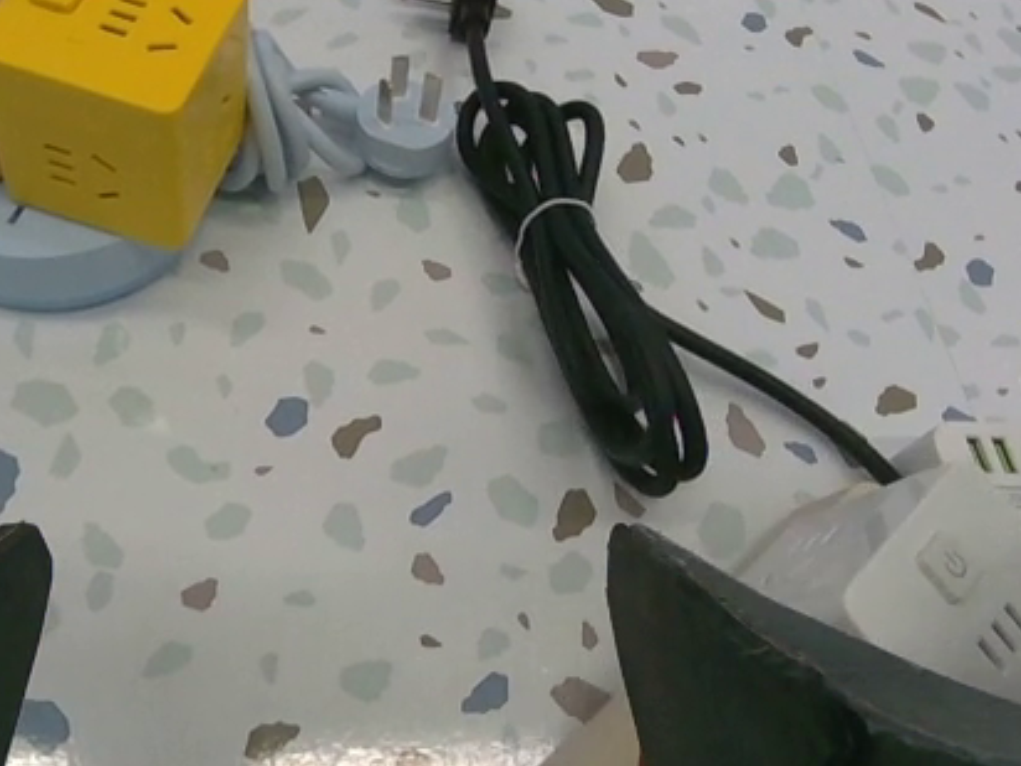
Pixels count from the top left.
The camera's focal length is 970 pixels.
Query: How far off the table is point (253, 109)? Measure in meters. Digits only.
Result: 0.046
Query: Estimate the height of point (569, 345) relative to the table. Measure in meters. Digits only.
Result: 0.032
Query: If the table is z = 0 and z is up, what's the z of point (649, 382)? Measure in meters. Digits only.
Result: 0.043
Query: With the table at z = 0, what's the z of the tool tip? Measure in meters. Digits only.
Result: 0.130
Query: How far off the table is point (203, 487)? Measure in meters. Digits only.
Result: 0.000
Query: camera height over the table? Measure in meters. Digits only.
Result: 0.269
